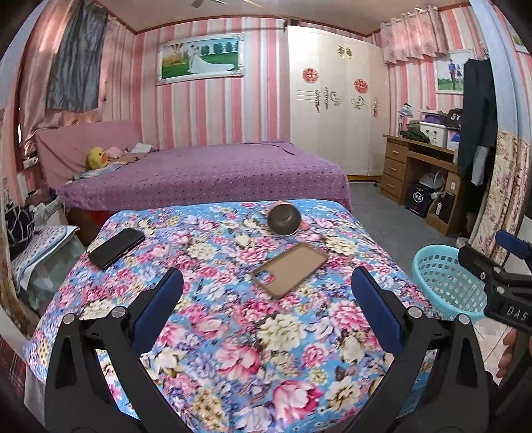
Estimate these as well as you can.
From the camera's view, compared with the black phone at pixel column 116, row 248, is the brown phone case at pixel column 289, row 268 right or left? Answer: Right
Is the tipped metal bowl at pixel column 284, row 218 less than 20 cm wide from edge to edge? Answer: Yes
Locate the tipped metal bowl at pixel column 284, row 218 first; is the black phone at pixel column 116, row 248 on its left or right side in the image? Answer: Left
